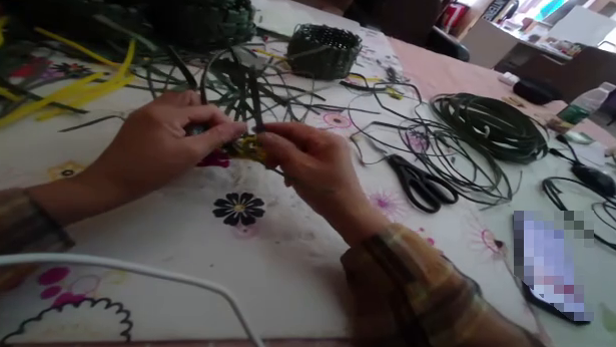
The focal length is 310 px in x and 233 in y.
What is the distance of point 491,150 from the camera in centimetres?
59.3

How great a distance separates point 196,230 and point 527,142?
0.703m

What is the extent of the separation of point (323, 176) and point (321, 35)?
0.528 metres

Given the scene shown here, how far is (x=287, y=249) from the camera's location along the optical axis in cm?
33.9

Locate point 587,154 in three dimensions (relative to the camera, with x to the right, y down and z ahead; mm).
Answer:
(776, -58, 758)

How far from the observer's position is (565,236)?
18.17 inches

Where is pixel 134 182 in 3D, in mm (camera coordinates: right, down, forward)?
(-122, 5, 259)

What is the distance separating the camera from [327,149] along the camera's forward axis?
27.7 centimetres

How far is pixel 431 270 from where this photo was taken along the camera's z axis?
0.265 metres

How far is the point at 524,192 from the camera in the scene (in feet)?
1.720

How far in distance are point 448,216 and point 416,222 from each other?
58mm

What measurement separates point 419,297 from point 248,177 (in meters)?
0.236

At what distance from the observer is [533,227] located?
46.6cm

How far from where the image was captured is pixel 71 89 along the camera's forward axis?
1.366ft

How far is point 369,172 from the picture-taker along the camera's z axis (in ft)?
1.479

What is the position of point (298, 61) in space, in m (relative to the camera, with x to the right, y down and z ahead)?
(-0.019, -0.297, 0.596)
